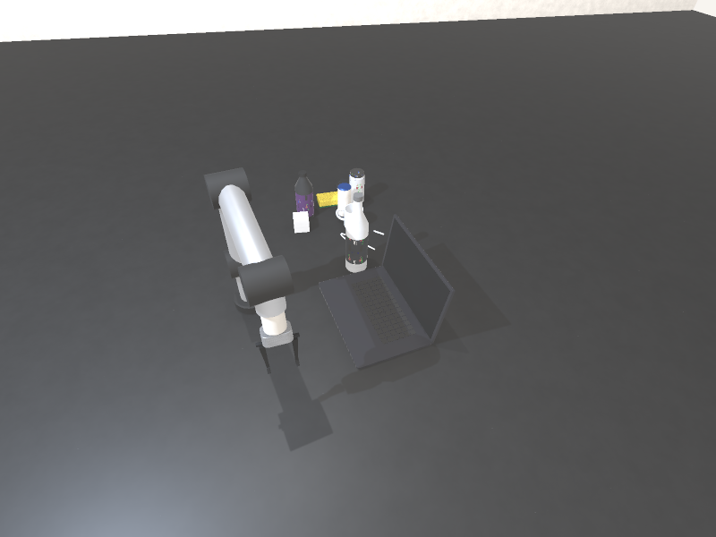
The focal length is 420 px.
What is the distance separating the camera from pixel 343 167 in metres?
1.97

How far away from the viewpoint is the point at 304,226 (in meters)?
1.60

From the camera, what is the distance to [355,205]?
1.29 metres

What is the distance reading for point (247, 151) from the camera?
2.06 m

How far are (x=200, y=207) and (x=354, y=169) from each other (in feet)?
2.15

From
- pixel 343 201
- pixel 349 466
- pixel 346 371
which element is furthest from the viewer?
pixel 343 201

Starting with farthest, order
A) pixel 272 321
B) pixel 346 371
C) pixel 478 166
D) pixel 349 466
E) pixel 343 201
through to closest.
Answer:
pixel 478 166
pixel 343 201
pixel 346 371
pixel 349 466
pixel 272 321

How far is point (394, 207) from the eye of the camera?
1753 mm

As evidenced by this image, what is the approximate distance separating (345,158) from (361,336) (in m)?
1.08

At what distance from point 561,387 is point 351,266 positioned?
2.428 ft

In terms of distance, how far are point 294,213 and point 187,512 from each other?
3.376 feet

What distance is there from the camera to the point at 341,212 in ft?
5.50

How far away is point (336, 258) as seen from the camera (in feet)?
4.98

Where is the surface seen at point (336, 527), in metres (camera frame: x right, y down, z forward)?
(-0.047, 0.561, 0.901)

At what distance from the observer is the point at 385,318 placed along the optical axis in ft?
4.28

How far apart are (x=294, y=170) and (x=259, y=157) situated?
21.4cm

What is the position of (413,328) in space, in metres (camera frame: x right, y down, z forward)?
(0.172, 0.186, 1.278)

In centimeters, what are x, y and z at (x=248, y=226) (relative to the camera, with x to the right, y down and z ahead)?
(-23.7, -9.0, 89.9)

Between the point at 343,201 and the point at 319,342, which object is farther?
the point at 343,201

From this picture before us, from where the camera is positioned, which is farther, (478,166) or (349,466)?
(478,166)

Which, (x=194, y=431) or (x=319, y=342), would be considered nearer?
(x=194, y=431)

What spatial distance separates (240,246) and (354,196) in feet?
1.63

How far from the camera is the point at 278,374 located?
3.827 ft
